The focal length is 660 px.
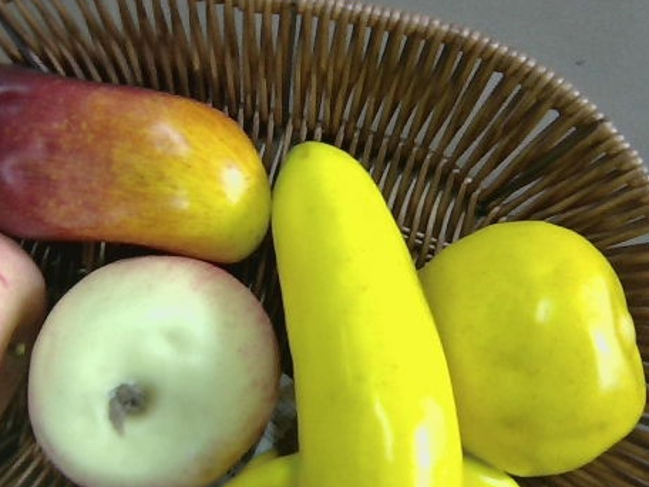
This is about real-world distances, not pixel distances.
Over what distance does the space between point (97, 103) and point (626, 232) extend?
176 millimetres

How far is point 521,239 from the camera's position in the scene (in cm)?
19.6

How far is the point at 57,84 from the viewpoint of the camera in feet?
0.681

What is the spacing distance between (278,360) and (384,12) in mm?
118

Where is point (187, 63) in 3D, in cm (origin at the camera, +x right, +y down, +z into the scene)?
(-5.1, -6.7, 24.6)

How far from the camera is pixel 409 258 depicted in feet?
0.659

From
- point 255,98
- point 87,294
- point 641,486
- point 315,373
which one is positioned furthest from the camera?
point 255,98

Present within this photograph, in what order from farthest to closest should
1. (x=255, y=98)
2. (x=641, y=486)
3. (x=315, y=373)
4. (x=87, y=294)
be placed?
(x=255, y=98) → (x=641, y=486) → (x=87, y=294) → (x=315, y=373)

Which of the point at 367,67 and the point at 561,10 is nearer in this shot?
the point at 367,67

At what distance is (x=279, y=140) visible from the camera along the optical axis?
0.847 ft

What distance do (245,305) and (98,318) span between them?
4.5 centimetres

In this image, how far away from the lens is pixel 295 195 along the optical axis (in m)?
0.206

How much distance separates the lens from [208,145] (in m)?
0.210

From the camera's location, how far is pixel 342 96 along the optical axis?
241 millimetres

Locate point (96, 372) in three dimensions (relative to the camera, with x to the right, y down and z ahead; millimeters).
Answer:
(-66, 37, 187)

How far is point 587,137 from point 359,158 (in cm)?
8.2

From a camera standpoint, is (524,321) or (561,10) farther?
(561,10)

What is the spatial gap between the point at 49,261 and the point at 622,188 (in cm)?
21.3

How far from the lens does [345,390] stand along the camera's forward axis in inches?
6.54

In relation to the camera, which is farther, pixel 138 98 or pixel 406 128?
pixel 406 128

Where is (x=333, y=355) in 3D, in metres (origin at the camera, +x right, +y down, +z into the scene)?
(0.002, 0.029, 0.171)

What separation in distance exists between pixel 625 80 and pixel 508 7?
52 millimetres

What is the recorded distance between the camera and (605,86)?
25.7cm
